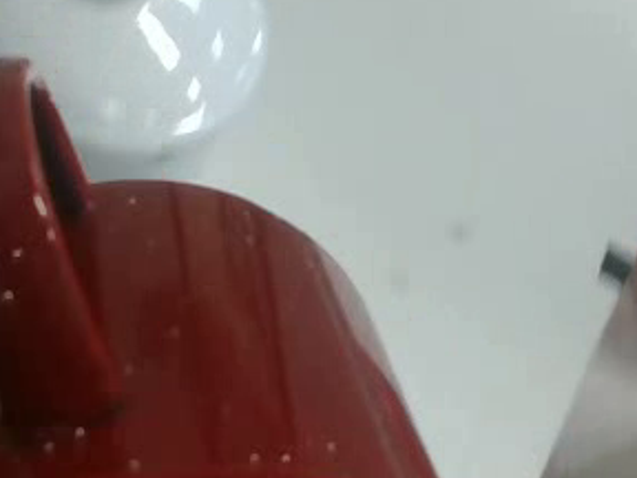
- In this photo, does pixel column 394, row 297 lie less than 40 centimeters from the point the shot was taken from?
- no
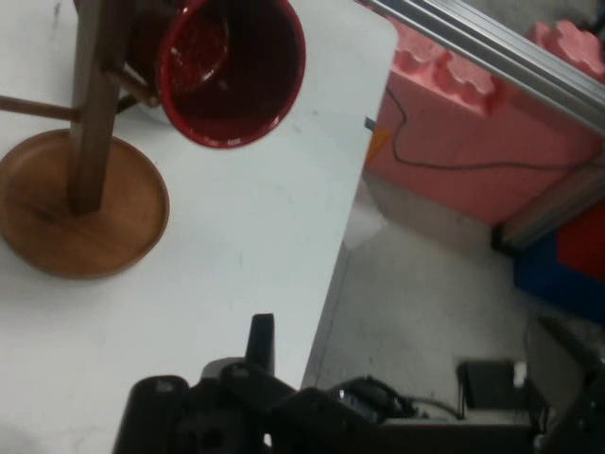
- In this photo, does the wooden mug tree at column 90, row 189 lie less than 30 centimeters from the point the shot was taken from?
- no
